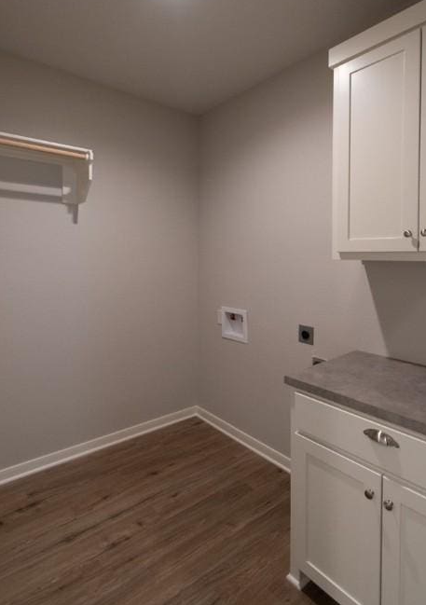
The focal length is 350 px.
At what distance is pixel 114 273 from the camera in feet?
8.49

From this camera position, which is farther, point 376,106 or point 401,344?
point 401,344

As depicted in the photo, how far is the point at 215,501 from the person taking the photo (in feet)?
6.92

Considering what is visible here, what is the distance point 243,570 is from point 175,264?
2.02 meters

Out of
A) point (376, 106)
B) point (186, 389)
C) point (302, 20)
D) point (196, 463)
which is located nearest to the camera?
point (376, 106)

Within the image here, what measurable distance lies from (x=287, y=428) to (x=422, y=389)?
1.14 metres

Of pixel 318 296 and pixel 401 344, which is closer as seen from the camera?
pixel 401 344

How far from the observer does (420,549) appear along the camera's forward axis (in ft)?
3.69

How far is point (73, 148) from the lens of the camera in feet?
6.51

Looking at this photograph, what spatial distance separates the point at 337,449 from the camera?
1337 millimetres

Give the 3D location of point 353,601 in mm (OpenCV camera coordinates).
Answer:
(511, 1080, 1328)

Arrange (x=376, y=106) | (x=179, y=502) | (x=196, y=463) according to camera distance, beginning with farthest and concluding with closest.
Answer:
(x=196, y=463) → (x=179, y=502) → (x=376, y=106)

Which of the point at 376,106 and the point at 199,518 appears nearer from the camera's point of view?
the point at 376,106

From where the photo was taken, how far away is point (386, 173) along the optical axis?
4.66 feet

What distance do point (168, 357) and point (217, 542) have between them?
1.41m

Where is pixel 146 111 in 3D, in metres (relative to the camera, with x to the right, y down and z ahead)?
(-0.50, -1.45, 2.62)

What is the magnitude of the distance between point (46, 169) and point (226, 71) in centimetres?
131

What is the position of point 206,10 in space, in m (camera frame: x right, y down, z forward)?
(-0.03, -1.42, 1.66)

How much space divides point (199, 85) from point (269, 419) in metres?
2.37

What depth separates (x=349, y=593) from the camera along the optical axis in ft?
4.41

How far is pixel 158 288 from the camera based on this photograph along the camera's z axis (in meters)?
2.83

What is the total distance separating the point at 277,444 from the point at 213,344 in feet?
2.99

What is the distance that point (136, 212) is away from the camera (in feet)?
8.68
